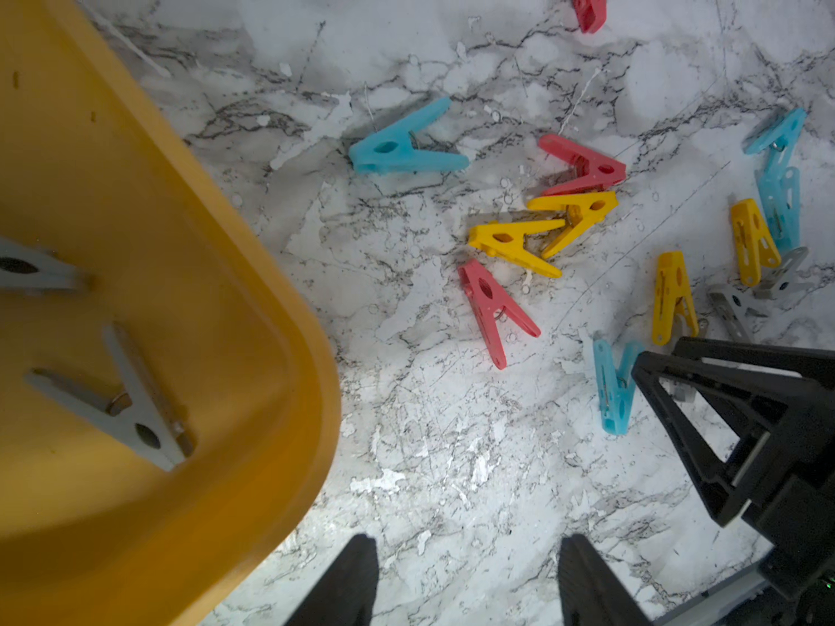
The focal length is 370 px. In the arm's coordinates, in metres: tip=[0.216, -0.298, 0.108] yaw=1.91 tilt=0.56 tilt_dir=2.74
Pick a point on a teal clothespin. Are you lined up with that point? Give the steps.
Teal clothespin: pixel (385, 154)
Spot straight below the gripper: (385, 437)
Gap right in the picture ≈ 0.000 m
Gap up in the picture ≈ 0.122 m
Picture right, in the arm's axes = (cos(yaw), sin(yaw)) = (cos(1.91), sin(1.91)) = (-0.333, 0.943)
Picture up, in the arm's axes = (-sin(yaw), cos(yaw)) = (-0.943, -0.333)
Move = gap right * picture right + gap up * picture up = 0.000 * (-0.333, 0.943) + 0.122 * (-0.943, -0.333) = (-0.115, -0.041) m
New position = tip + move = (0.216, -0.298) + (-0.115, -0.041) = (0.101, -0.339) m
Distance to move = sqrt((-0.115)^2 + (-0.041)^2) = 0.122 m
Lined up (within 0.02 m)? 0.122 >= 0.02, so no
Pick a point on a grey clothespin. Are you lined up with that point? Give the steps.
Grey clothespin: pixel (133, 415)
Spot straight below the gripper: (385, 437)
Gap right in the picture ≈ -0.095 m
Gap up in the picture ≈ 0.023 m
Picture right, in the arm's axes = (cos(yaw), sin(yaw)) = (cos(1.91), sin(1.91)) = (-0.333, 0.943)
Picture up, in the arm's axes = (-sin(yaw), cos(yaw)) = (-0.943, -0.333)
Move = gap right * picture right + gap up * picture up = -0.095 * (-0.333, 0.943) + 0.023 * (-0.943, -0.333) = (0.010, -0.097) m
New position = tip + move = (0.216, -0.298) + (0.010, -0.097) = (0.226, -0.395) m
Distance to move = sqrt(0.010^2 + (-0.097)^2) = 0.098 m
Lined up (within 0.02 m)? 0.098 >= 0.02, so no
